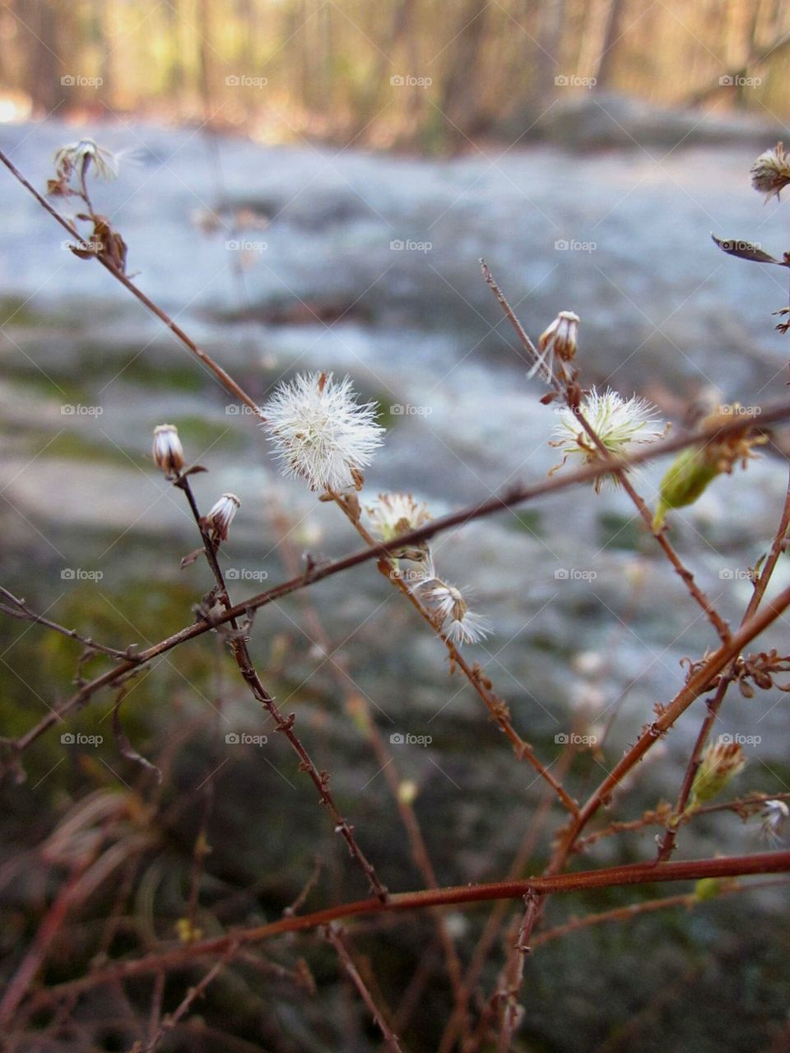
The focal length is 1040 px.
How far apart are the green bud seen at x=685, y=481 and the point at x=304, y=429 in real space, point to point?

45 millimetres

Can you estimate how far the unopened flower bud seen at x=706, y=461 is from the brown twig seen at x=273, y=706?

52 millimetres

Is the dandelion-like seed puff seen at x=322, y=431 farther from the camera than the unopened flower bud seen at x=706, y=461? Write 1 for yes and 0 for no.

1

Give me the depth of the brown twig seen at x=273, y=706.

112 millimetres

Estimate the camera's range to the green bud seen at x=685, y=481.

106 millimetres

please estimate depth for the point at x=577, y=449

119 millimetres

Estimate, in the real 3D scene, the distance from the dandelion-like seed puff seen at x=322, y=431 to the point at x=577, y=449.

30 millimetres

